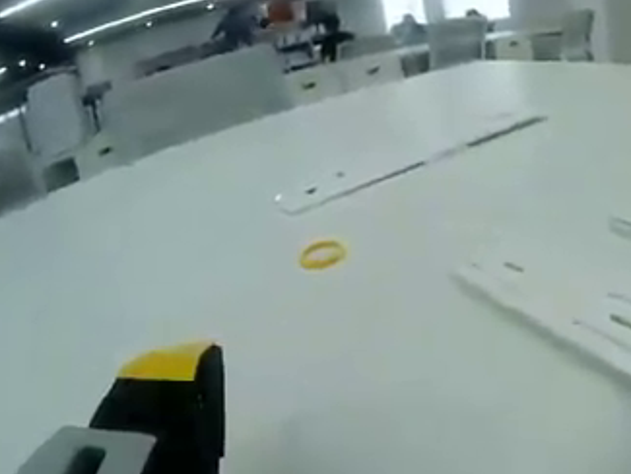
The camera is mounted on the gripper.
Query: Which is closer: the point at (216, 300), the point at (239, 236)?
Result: The point at (216, 300).
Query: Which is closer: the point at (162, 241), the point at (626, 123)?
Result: The point at (626, 123).
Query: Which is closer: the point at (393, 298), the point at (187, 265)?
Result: The point at (393, 298).
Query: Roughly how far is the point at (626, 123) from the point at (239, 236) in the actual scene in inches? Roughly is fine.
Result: 17 inches.
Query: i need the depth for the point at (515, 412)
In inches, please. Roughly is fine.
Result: 5 inches.
